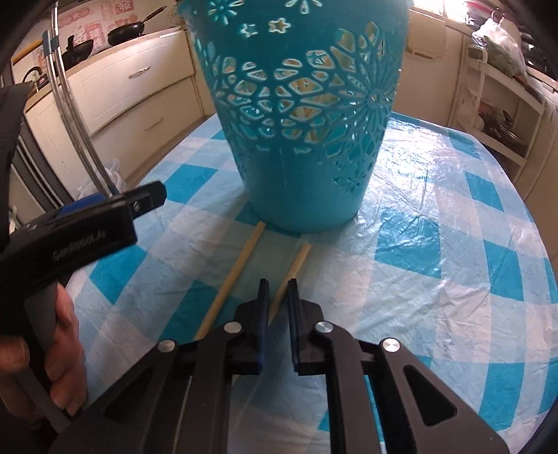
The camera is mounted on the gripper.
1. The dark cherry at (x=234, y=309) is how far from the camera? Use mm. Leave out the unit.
Can't see any dark cherry.
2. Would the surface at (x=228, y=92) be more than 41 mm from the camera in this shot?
Yes.
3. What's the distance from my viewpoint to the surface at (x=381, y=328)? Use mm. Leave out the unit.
107
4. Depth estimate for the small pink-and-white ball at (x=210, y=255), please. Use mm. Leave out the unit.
Not in the image.
